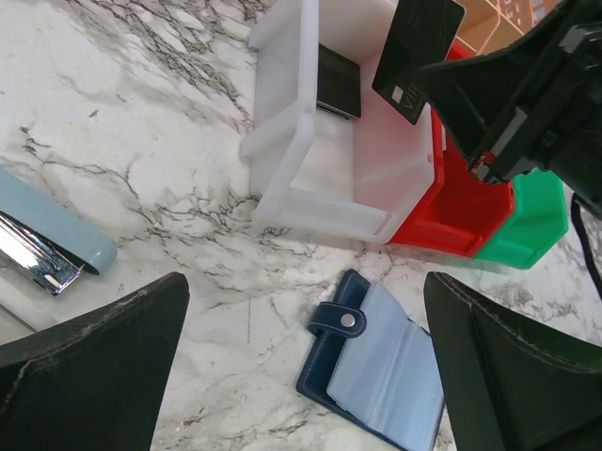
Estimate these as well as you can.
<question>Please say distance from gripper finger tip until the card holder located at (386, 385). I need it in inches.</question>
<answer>About 8.4 in from the card holder located at (386, 385).</answer>
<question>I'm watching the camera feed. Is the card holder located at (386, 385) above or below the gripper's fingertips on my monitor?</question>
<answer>In the photo, the card holder located at (386, 385) is below the gripper's fingertips.</answer>
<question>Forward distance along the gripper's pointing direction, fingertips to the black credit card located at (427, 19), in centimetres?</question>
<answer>About 19.0 cm.</answer>
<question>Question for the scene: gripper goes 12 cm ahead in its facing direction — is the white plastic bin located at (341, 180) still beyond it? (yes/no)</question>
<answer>Yes</answer>
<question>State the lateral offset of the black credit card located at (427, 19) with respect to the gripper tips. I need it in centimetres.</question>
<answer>Looks like 7.3 cm right.</answer>
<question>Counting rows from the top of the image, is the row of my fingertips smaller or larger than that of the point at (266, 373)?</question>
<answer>The row number is smaller for the fingertips.</answer>
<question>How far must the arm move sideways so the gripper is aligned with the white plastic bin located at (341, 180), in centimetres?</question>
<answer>Approximately 2.1 cm right.</answer>
